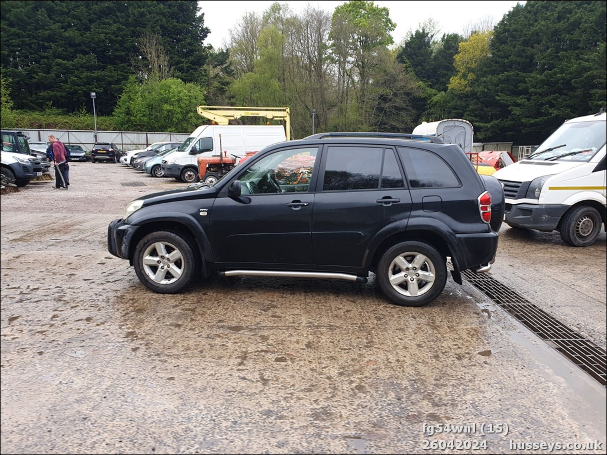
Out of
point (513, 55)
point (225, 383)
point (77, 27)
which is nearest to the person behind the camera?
point (77, 27)

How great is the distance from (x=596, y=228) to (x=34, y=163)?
1772 cm

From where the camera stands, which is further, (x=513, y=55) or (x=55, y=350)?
(x=513, y=55)

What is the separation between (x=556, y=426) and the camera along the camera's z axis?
3061 millimetres

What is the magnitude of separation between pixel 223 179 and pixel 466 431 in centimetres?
375

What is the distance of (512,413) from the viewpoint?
10.6 feet

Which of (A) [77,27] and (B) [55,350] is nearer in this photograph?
(A) [77,27]

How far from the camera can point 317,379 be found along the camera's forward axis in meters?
3.68

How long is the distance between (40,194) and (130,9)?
572 inches

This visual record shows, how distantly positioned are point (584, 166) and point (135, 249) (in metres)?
6.95

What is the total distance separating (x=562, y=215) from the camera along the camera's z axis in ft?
26.4

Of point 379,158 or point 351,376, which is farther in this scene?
point 379,158

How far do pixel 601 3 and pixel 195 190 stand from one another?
456cm

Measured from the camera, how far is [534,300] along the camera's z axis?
224 inches

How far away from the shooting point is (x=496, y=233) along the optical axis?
531 cm

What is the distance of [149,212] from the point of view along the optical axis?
18.1 ft

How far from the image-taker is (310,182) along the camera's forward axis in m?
5.41

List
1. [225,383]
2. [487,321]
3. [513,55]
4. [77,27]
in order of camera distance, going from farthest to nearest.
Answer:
[513,55] → [487,321] → [225,383] → [77,27]

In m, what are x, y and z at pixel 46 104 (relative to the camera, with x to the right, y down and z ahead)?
(-1.76, -0.85, 3.25)

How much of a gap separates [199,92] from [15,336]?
146 feet

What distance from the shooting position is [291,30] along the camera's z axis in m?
24.0

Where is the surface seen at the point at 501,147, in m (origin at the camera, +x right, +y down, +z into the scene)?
(15.63, -6.30, 37.38)

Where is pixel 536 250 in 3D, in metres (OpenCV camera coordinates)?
(4.08, 0.40, 8.30)
